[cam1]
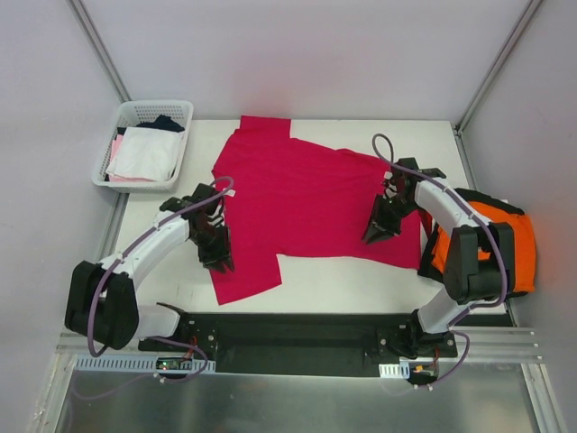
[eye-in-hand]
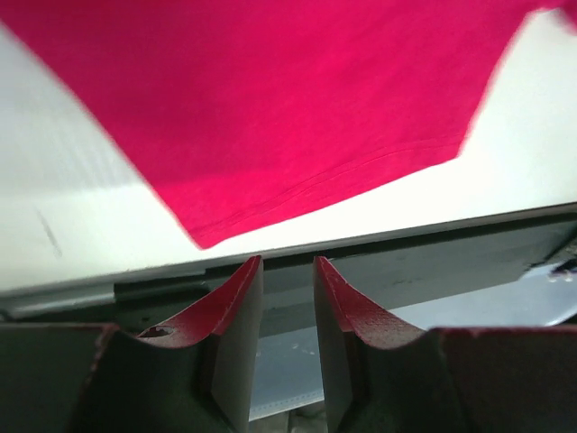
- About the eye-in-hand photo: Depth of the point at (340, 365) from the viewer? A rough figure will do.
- Estimated at 0.07 metres.
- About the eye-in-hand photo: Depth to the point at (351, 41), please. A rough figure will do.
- It's roughly 0.15 metres from the lens.
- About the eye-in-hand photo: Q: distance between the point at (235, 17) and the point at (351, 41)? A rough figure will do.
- Close to 0.05 metres.
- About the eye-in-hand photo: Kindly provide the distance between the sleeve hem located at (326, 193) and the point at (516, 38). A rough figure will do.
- approx 0.12 metres
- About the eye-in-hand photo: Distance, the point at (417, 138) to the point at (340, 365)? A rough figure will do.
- 0.17 metres or so.
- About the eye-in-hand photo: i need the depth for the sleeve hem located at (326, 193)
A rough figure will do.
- Its depth is about 0.22 metres.
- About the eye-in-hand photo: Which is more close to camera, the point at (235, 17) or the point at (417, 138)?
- I'd say the point at (235, 17).
